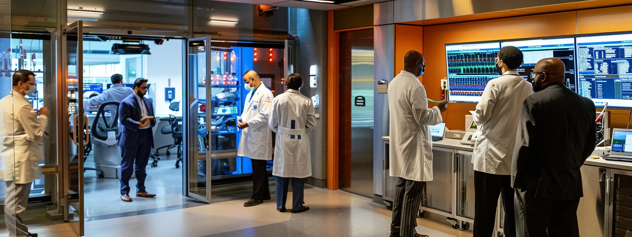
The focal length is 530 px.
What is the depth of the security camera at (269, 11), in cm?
697.3
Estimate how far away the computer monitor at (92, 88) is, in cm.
1019.5
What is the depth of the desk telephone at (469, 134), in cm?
508.6
